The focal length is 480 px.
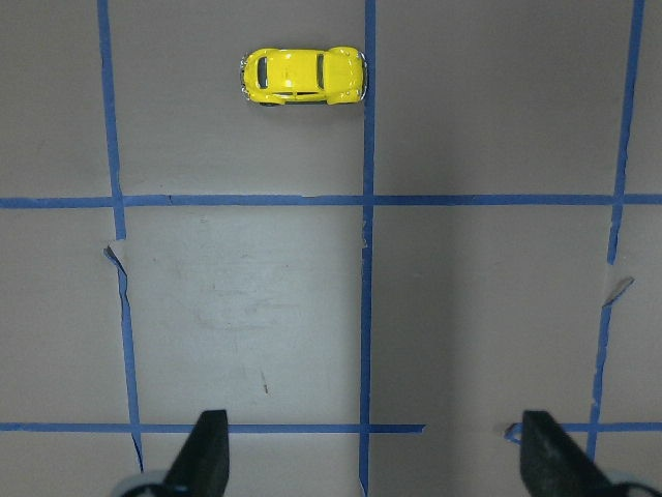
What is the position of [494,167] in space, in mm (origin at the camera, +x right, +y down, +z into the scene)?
(152, -77, 456)

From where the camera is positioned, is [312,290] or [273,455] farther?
[273,455]

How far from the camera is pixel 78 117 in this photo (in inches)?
17.61

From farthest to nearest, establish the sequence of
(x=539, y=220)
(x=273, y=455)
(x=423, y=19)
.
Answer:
1. (x=273, y=455)
2. (x=539, y=220)
3. (x=423, y=19)

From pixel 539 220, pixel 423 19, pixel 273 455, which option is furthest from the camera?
pixel 273 455

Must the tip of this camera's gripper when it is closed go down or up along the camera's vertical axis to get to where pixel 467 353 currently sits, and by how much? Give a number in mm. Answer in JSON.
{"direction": "down", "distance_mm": 50}

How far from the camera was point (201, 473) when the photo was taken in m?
0.118

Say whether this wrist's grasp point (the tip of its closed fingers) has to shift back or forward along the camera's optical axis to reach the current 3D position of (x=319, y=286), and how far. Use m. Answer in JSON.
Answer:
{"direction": "forward", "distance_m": 0.317}

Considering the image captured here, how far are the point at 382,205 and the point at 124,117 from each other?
0.256m

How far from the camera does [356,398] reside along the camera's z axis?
0.499 meters

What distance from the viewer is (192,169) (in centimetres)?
45.6

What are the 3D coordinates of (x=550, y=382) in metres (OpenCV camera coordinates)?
(0.223, 0.140, 0.496)

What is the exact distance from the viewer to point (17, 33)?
43.4 centimetres

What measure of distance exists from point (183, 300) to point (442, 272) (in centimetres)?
26.0

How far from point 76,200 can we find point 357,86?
0.289m

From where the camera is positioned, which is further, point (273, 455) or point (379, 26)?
point (273, 455)

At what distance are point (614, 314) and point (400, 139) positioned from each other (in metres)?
0.280

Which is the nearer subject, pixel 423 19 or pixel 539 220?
pixel 423 19

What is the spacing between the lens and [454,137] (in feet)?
1.481

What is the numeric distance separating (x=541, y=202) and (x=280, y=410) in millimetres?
336

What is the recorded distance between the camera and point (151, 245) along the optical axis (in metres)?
0.469

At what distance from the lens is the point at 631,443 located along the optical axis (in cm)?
50.9

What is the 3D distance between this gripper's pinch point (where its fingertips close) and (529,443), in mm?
49

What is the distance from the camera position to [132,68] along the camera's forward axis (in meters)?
0.440

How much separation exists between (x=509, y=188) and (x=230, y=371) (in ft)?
1.092

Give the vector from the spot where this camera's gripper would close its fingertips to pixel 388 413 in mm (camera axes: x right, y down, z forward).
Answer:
(44, 116, 342)

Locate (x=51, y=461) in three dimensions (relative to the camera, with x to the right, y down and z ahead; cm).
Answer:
(-30.6, 23.0, 51.2)
